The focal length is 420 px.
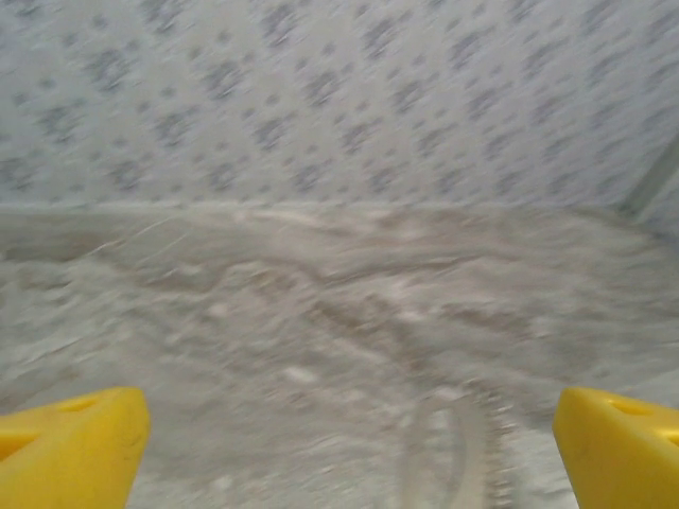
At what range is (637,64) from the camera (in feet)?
1.98

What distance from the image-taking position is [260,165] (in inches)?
21.98

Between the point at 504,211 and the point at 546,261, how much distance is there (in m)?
0.12

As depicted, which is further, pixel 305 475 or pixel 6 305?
pixel 6 305

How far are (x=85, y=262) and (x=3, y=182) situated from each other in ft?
0.51

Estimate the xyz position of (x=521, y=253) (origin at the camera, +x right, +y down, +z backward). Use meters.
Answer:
(0.264, -0.002, -0.619)

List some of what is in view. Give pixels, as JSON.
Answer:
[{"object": "keyring", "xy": [446, 455]}]

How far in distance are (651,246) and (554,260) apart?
234mm

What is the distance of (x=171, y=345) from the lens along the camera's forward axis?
0.40m

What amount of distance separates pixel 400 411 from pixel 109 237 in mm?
380

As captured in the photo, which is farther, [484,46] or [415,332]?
[484,46]

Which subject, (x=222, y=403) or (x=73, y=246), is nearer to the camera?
(x=222, y=403)

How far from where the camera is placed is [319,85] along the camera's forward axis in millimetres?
503

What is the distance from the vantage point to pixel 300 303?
0.47m

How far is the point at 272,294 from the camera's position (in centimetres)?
47.0

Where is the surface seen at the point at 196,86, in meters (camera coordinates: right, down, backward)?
(-0.167, -0.190, -0.467)

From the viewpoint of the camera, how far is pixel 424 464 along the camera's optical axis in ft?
1.19

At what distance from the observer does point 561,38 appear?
0.54 m
